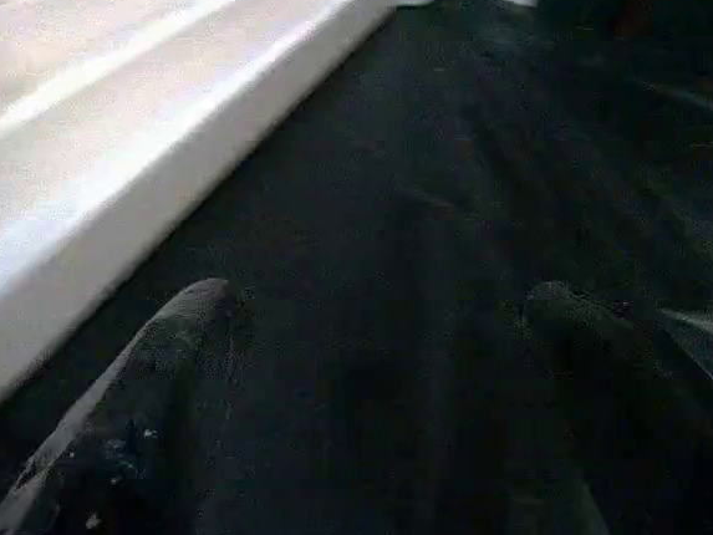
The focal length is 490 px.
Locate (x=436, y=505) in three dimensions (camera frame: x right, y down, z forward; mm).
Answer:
(22, 67, 136)

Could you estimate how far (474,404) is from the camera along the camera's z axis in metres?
0.159

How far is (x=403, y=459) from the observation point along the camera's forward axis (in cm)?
14.3

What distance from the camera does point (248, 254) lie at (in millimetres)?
186

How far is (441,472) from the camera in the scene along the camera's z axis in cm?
14.2

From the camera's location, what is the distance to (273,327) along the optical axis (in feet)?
0.544

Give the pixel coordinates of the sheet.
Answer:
(454,148)

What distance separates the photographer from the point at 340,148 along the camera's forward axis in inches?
9.47

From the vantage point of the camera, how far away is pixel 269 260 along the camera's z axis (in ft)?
0.608

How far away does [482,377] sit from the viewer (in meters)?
0.166
